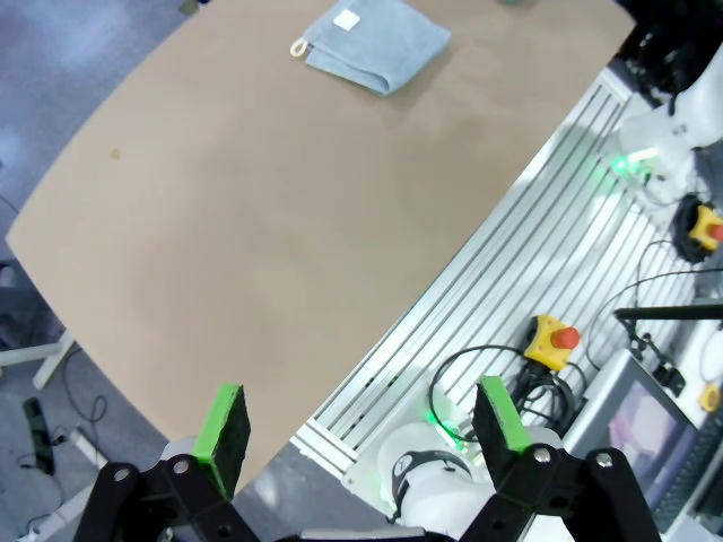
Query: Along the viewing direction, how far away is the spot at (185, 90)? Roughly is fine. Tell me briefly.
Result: The spot at (185, 90) sits about 56 centimeters away.
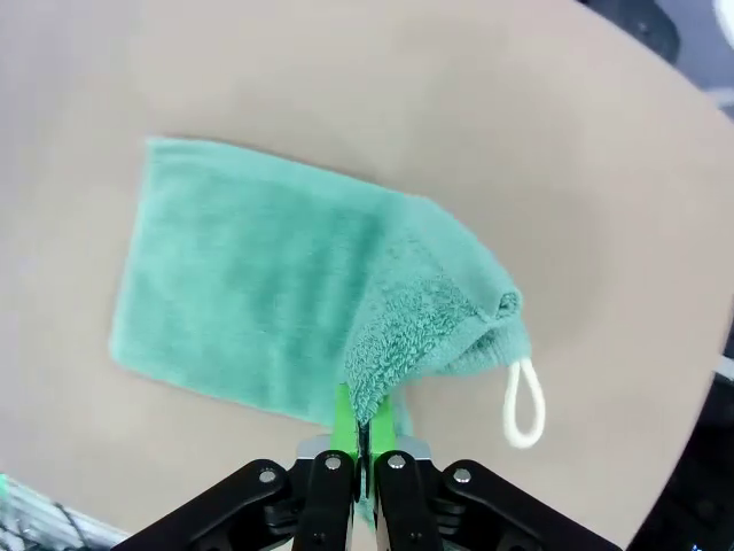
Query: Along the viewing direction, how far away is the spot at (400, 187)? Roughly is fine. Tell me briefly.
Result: The spot at (400, 187) sits about 28 centimeters away.
